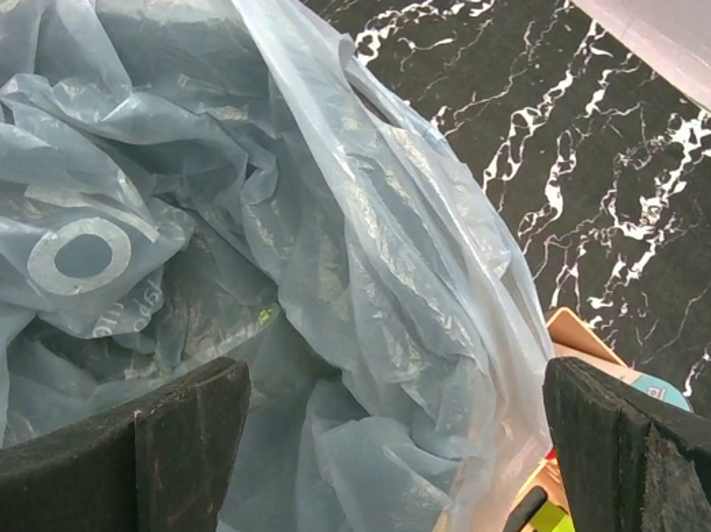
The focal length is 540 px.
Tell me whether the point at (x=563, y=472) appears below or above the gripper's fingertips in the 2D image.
Below.

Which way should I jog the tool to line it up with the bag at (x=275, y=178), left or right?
left

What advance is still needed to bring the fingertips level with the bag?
Approx. 11.4 cm.

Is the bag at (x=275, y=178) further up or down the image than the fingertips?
Up.

